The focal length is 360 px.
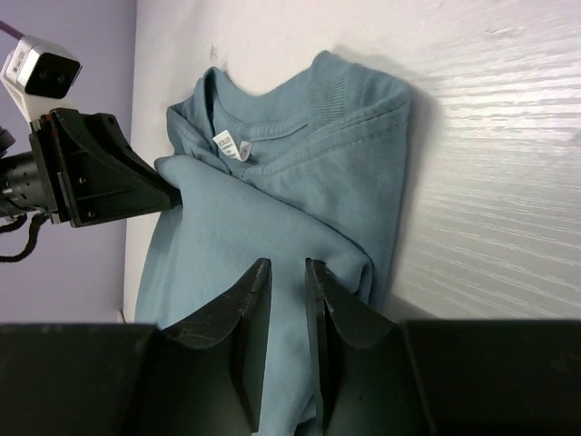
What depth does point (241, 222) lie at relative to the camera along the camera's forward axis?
202 mm

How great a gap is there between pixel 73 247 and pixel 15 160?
0.475 metres

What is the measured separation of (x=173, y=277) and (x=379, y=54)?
0.776 feet

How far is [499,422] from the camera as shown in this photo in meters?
0.029

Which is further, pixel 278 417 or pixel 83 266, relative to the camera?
pixel 83 266

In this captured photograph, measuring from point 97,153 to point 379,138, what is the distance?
0.248 m

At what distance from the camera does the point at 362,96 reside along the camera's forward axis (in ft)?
0.437

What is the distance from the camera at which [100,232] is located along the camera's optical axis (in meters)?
0.754

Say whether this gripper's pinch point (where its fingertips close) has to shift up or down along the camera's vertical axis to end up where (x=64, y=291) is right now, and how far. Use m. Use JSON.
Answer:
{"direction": "down", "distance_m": 0.136}

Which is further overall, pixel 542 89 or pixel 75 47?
pixel 75 47

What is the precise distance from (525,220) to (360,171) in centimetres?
5.7

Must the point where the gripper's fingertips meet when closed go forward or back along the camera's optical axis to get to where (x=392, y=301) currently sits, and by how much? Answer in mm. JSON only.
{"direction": "back", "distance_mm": 20}

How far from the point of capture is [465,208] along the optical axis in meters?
0.106

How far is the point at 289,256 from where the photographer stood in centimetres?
16.5

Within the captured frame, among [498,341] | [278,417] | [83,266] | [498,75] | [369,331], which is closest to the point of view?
[498,341]

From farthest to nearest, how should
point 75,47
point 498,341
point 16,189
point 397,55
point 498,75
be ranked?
point 75,47, point 16,189, point 397,55, point 498,75, point 498,341

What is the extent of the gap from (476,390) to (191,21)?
410 mm

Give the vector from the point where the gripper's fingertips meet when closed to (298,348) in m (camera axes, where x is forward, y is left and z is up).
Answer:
(0.007, -0.005, -0.037)

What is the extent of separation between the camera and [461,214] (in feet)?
0.349

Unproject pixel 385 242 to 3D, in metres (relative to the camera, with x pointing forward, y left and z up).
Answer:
(0.130, -0.036, -0.009)

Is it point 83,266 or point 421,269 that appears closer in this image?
point 421,269

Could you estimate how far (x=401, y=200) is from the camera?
126mm

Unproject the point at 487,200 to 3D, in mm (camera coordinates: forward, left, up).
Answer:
(100, -56, 5)

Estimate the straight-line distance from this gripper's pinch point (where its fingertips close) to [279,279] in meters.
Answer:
0.023

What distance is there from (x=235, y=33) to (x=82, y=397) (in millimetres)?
276

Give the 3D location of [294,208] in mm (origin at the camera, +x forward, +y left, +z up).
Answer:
(168, -3, 4)

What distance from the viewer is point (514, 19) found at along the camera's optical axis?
9.5cm
